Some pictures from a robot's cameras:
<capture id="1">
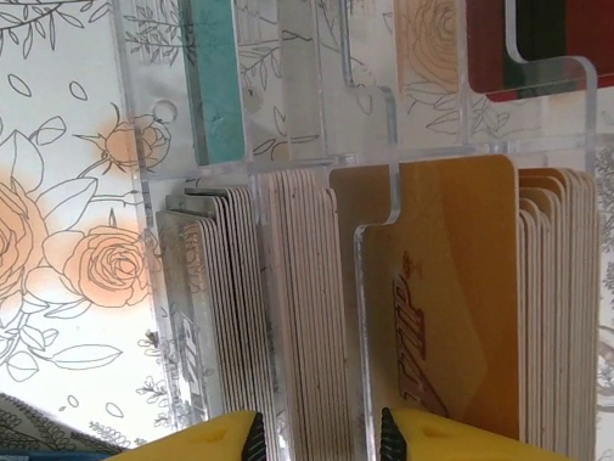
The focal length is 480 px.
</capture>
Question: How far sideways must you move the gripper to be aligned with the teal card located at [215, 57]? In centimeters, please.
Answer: left: 3.3 cm

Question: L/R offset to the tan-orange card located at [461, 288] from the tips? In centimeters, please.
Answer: right: 2.3 cm

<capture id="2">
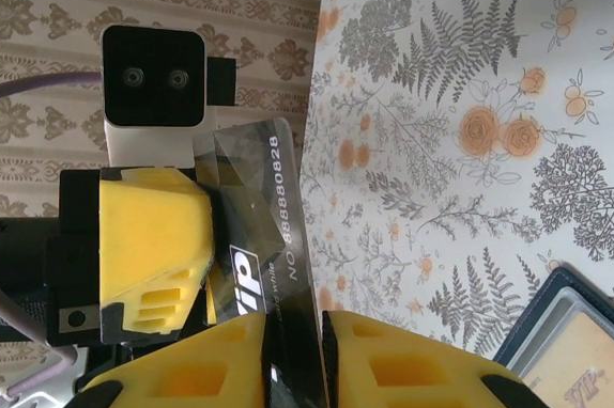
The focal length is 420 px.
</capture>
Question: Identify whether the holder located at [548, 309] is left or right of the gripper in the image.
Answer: right

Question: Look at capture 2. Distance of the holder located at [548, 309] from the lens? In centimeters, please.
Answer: 26.0 cm

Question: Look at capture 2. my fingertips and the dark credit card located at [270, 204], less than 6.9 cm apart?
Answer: yes

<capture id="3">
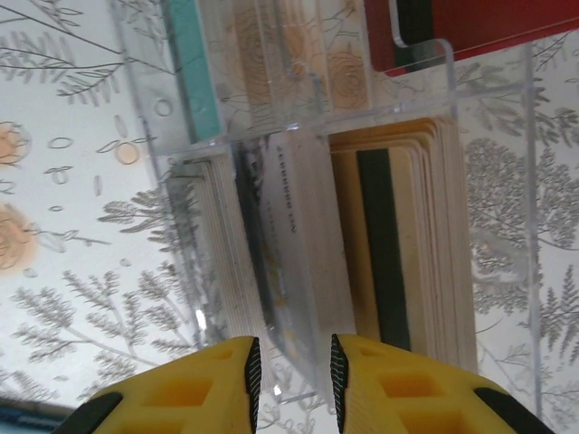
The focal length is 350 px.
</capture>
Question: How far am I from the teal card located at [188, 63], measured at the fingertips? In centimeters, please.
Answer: 12.7 cm

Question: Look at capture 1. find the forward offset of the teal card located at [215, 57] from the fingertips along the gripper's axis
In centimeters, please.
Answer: 9.2 cm

